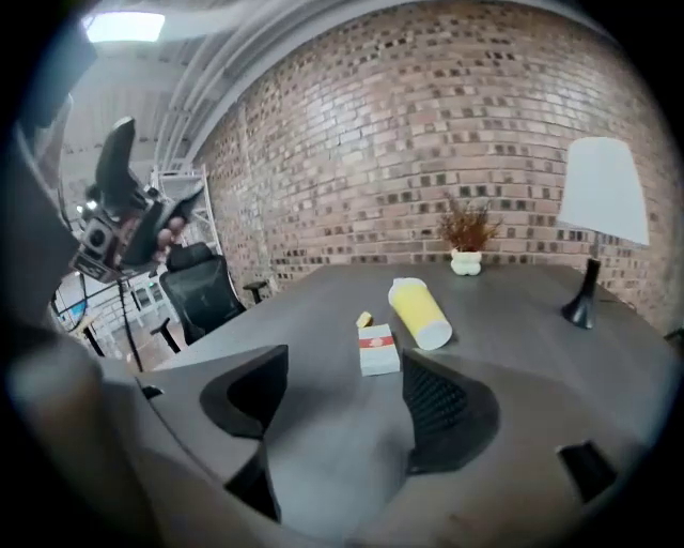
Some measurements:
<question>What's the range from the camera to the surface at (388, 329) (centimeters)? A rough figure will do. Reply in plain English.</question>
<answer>From the lens, the surface at (388, 329) is about 27 cm away.</answer>
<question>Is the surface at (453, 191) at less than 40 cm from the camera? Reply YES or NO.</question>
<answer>NO.</answer>
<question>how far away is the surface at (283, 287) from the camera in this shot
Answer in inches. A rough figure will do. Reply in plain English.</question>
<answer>Measured from the camera, the surface at (283, 287) is 53 in away.</answer>
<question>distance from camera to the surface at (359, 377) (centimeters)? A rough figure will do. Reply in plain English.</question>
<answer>Seen from the camera, the surface at (359, 377) lies at a depth of 22 cm.</answer>
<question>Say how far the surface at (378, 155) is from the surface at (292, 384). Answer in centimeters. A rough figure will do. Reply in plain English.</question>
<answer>The vector from the surface at (378, 155) to the surface at (292, 384) has a length of 90 cm.</answer>
